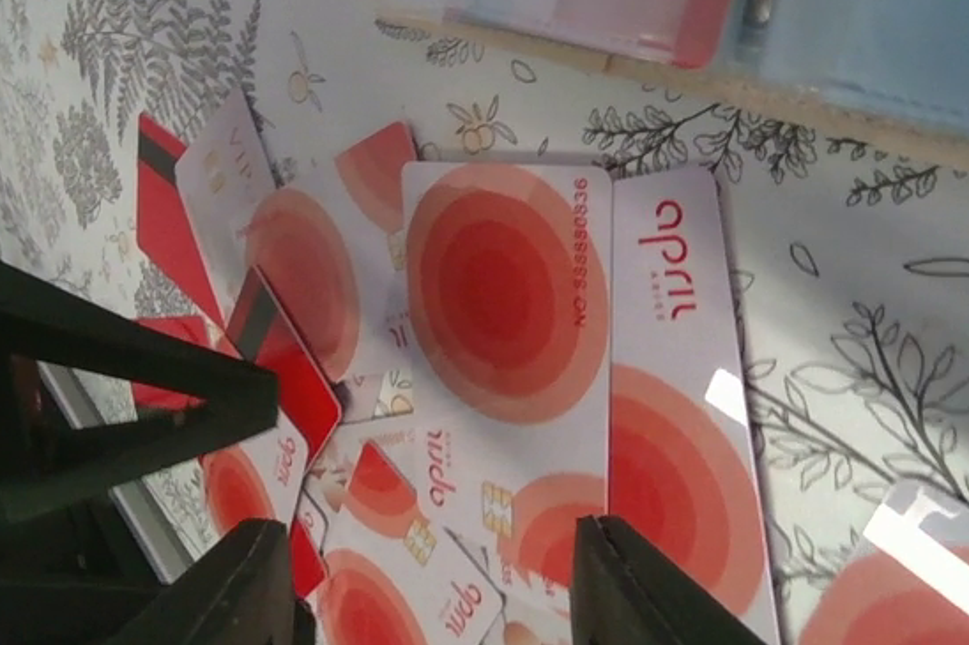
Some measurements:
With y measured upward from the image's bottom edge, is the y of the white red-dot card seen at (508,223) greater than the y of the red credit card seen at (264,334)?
Yes.
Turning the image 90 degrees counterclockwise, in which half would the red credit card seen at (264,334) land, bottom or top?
Bottom.
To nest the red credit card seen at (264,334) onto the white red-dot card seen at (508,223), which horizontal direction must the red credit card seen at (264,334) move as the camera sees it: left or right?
Right.
